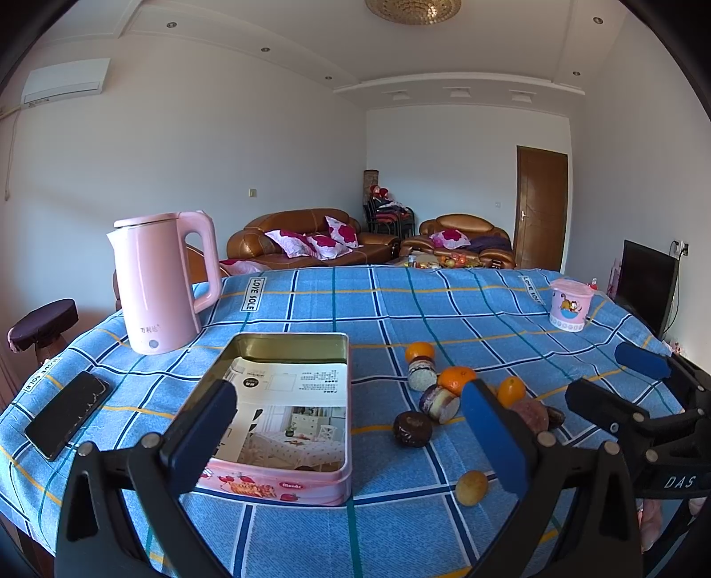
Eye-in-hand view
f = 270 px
Input: Checking: how far is the point at x=193, y=363 from my camera right now?
Output: Estimated at 33.6 centimetres.
Input: Given the point at x=493, y=237 and the point at x=437, y=461, return the one closer to the camera.
Output: The point at x=437, y=461 is closer to the camera.
Input: What is the depth value of the point at x=161, y=389?
Output: The depth is 26.6 centimetres.
Input: Checking: how far is the point at x=549, y=399 from the point at x=193, y=363?
Output: Just about 47.2 centimetres.
